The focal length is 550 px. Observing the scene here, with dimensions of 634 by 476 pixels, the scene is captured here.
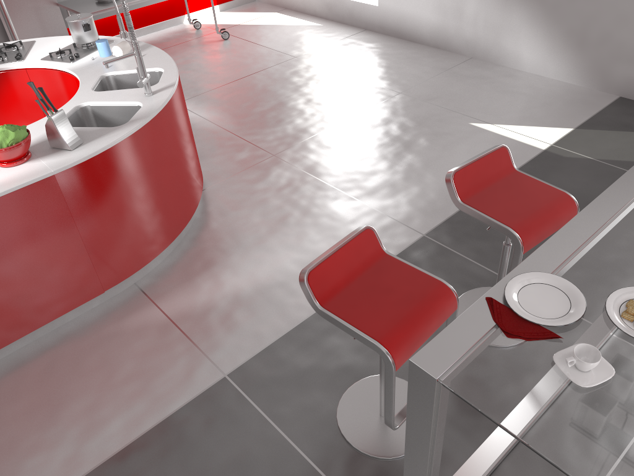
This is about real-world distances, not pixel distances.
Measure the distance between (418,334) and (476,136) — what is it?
285cm

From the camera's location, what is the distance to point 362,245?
2102mm

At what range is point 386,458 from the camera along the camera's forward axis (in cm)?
227

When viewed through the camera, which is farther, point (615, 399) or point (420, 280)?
point (420, 280)

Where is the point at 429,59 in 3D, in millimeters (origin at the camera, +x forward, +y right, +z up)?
(5666, 1160, 1843)

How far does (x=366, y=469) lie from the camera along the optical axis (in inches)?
88.3

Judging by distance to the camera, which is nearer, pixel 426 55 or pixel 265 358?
pixel 265 358

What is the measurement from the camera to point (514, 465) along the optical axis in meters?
2.21

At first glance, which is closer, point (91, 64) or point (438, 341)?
point (438, 341)

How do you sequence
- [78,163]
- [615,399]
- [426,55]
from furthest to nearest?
1. [426,55]
2. [78,163]
3. [615,399]

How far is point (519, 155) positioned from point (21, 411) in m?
3.54

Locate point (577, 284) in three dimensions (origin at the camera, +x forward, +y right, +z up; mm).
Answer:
(1590, 756, -134)

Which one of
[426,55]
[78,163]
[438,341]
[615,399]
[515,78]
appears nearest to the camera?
[615,399]

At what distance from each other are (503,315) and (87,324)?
7.67ft

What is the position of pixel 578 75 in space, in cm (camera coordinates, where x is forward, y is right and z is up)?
(488, 232, 144)

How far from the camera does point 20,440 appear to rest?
2469 mm

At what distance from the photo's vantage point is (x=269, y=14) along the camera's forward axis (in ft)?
24.0

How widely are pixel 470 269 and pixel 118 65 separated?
2612 mm

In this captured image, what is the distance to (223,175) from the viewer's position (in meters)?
4.15

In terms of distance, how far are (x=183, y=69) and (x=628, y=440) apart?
18.6 feet

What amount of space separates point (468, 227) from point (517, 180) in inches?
38.1

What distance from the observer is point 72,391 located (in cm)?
266

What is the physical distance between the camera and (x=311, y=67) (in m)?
5.73
